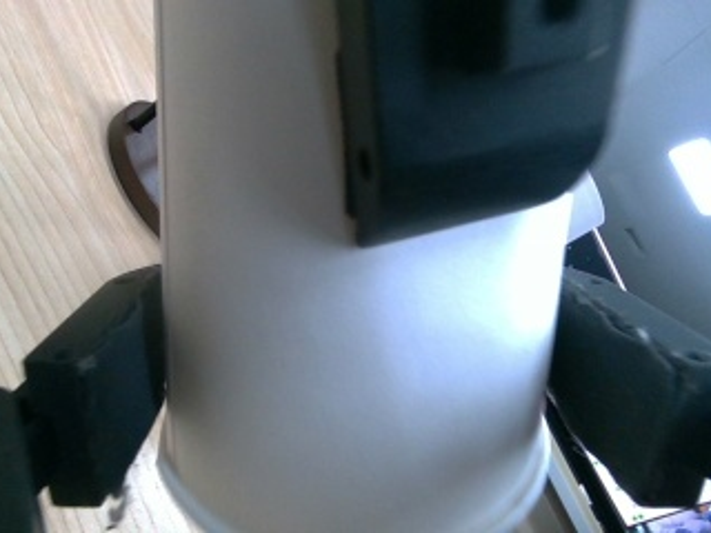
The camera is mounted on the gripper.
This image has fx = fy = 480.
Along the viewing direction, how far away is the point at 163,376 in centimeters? The depth of the point at 163,376 is 7.8cm.
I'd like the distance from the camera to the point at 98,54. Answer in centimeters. The distance between the lens and the point at 98,54 is 27.9cm.
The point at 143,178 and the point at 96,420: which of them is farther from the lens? As for the point at 143,178 and the point at 96,420, the farther away is the point at 143,178.
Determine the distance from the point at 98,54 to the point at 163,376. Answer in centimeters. Straight-line distance, the point at 98,54 to the point at 163,376: 27.8cm.
